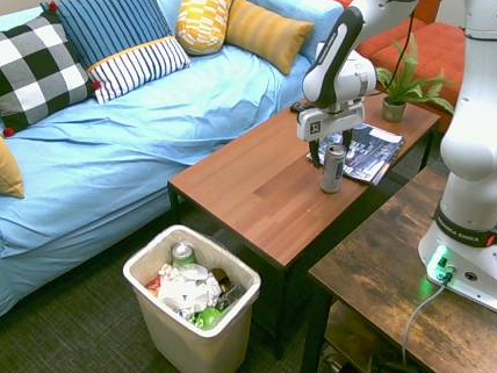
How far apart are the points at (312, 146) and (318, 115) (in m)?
0.099
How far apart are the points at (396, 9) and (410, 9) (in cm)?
3.1
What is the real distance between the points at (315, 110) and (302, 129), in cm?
5.8
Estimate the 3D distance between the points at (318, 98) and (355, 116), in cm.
25.1
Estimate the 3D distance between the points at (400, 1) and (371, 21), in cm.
6.4
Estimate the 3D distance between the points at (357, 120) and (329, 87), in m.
0.274
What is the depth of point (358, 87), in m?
1.041
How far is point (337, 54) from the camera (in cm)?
94.8
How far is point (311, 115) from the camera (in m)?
1.163
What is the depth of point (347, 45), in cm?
92.6
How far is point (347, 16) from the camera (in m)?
0.911
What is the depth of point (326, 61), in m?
0.980
